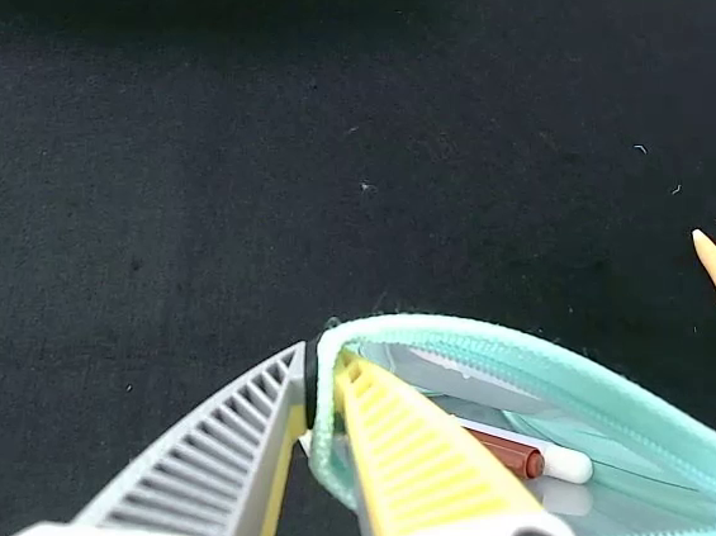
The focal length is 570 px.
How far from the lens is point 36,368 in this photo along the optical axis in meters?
0.286

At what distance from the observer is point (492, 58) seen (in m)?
0.336

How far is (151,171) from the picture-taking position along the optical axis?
1.028ft

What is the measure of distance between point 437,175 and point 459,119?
1.43 inches

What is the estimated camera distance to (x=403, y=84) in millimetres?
331

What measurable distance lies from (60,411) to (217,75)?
19.8cm

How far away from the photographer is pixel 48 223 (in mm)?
305

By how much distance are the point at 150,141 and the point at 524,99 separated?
211 millimetres

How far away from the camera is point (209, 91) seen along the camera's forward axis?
326 mm

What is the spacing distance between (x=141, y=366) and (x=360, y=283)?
0.118m

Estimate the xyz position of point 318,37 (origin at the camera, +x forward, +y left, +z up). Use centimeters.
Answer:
(33.7, 2.3, 13.4)

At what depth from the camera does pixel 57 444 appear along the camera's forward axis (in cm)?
27.8

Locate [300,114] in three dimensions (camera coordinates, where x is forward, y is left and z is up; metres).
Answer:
(0.325, 0.032, 0.087)

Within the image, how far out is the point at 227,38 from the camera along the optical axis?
13.17 inches

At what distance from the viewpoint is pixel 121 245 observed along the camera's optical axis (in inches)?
11.91

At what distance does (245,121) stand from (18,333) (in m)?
0.162

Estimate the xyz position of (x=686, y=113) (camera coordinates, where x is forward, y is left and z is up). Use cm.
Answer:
(33.0, -18.5, 8.7)

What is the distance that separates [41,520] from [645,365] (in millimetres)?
303
